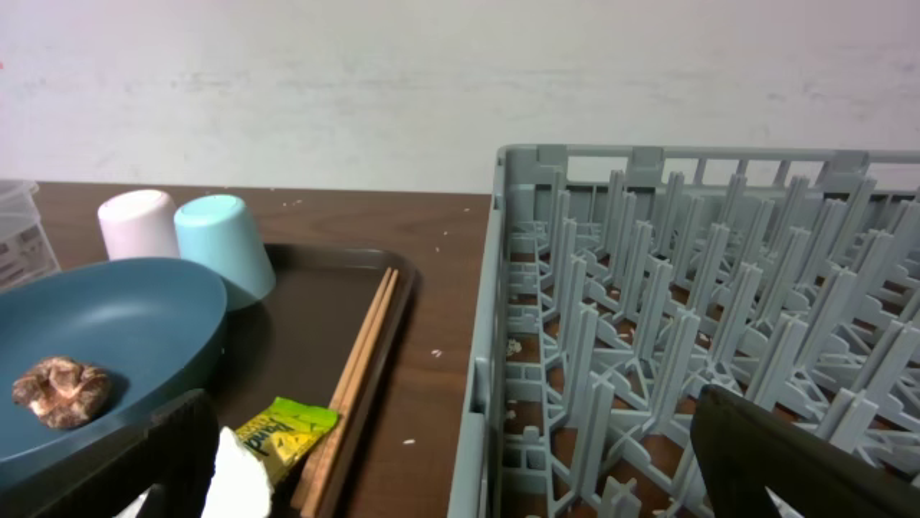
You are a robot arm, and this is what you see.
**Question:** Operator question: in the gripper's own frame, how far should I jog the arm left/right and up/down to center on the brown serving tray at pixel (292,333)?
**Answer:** left: 13.4 centimeters / down: 14.1 centimeters

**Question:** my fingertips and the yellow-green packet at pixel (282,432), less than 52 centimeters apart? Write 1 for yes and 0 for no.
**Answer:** 1

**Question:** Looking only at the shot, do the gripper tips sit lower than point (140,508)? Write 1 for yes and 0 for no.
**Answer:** 0

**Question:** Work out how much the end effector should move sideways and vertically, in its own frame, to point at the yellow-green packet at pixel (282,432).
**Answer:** left: 10.3 centimeters / down: 13.6 centimeters

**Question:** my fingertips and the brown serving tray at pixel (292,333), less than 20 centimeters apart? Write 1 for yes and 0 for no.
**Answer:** 0

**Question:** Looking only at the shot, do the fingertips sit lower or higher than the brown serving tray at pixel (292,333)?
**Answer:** lower

